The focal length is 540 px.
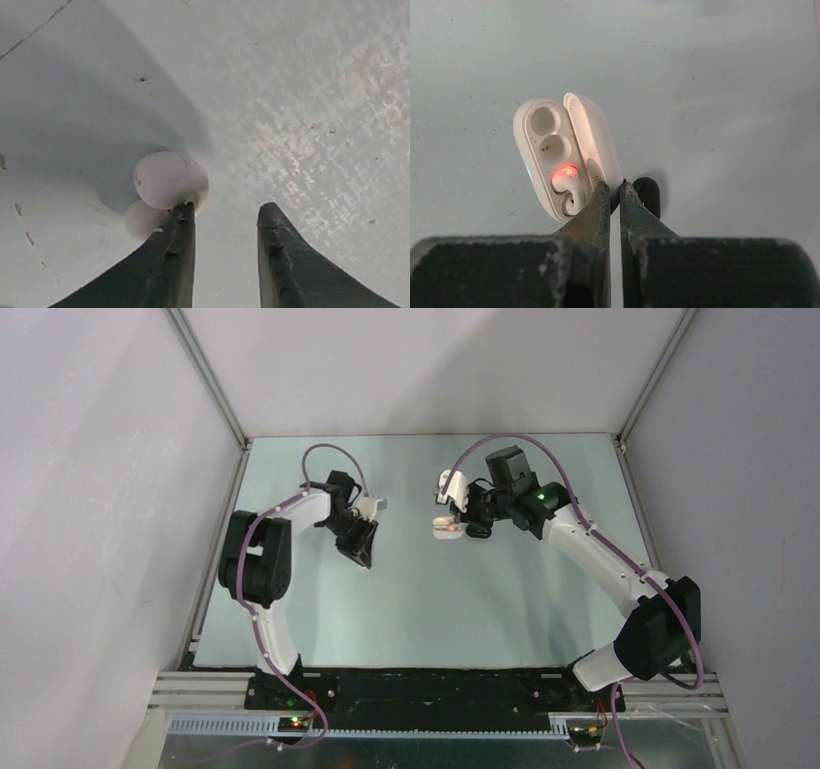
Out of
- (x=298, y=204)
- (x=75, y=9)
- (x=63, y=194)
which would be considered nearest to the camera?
(x=75, y=9)

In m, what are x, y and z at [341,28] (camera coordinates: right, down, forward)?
(0.038, -0.035, 0.146)

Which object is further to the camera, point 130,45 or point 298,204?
point 298,204

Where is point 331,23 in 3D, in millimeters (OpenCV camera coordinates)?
(34, -36, 144)

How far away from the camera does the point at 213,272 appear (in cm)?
18.6

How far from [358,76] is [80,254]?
0.321ft

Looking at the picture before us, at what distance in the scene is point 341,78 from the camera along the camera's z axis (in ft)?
0.52

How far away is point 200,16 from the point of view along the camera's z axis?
12.9 centimetres

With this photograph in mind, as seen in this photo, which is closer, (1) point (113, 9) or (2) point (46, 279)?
(1) point (113, 9)

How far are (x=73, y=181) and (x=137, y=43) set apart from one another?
0.136 feet

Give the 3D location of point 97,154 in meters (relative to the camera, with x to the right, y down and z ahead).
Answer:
(-0.028, 0.000, 0.141)

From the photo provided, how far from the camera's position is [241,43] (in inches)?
5.41

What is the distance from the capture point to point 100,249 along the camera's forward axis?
16.0cm

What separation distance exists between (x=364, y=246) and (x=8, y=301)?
0.432ft

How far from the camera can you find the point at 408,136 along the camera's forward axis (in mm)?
183

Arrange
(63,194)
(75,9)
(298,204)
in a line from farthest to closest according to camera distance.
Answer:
(298,204), (63,194), (75,9)

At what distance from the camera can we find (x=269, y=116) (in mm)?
155

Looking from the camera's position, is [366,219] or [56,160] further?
[366,219]

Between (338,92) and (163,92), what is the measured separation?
0.06m

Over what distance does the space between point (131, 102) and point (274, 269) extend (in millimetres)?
60

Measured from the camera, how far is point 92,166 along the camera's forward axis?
0.467ft

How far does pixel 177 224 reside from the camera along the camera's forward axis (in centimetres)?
12.4

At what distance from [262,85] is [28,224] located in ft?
0.24
